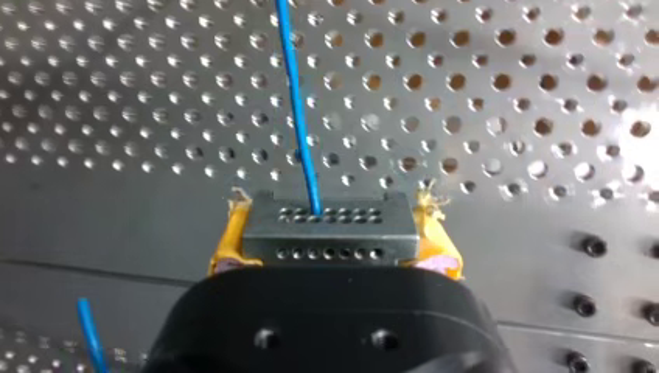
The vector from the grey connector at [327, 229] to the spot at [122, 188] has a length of 21 cm.
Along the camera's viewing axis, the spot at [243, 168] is 26 cm out.
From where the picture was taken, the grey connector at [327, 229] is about 11 cm away.
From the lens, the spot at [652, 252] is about 21 cm away.
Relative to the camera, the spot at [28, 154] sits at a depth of 29 cm.
